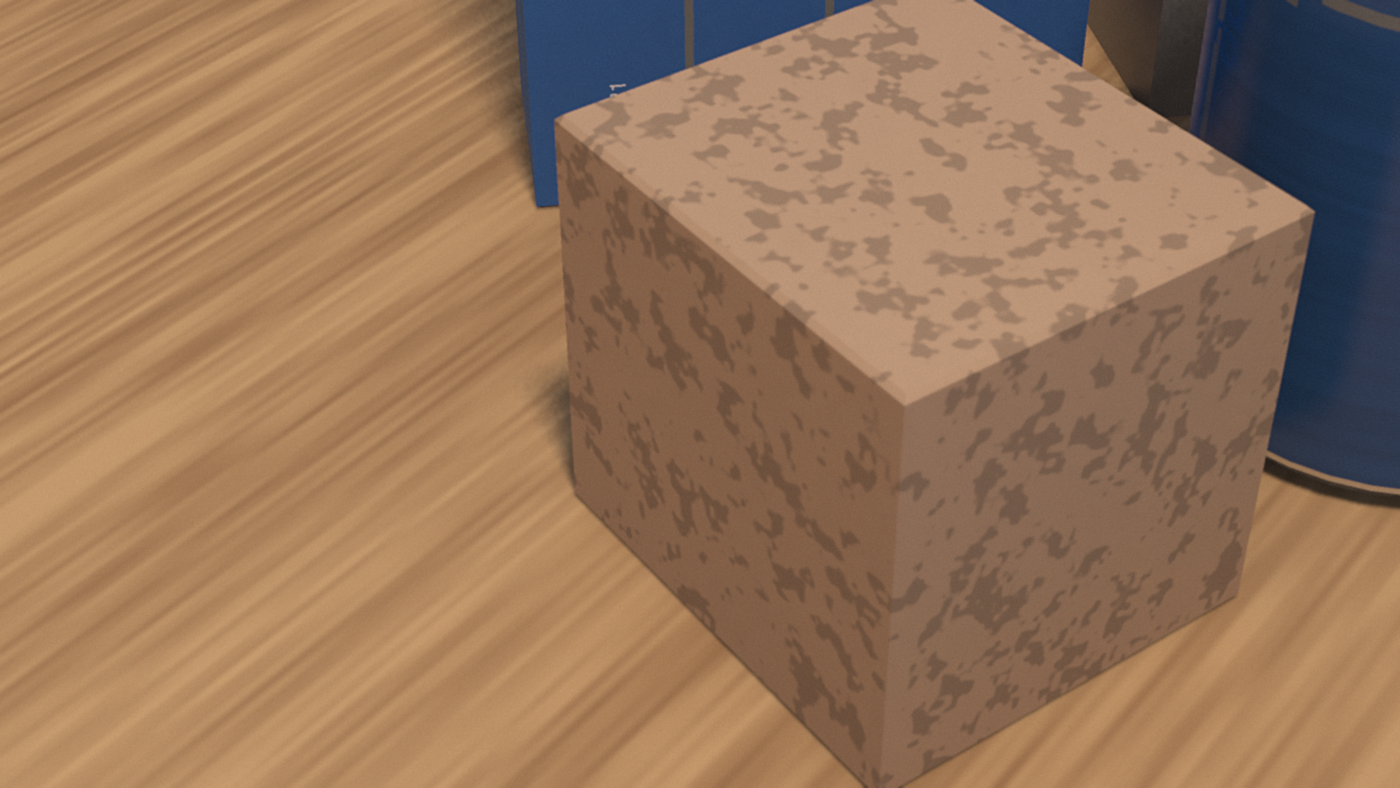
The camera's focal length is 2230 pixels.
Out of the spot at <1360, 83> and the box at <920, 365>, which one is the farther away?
The spot at <1360, 83>.
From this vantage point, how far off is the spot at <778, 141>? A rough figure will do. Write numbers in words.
Twenty-seven centimetres.
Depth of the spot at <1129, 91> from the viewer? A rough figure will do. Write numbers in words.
Forty centimetres.
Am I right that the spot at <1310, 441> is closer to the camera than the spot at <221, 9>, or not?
Yes.
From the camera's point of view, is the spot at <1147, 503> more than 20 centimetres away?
Yes.
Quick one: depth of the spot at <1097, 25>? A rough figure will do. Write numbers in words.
Forty-one centimetres.
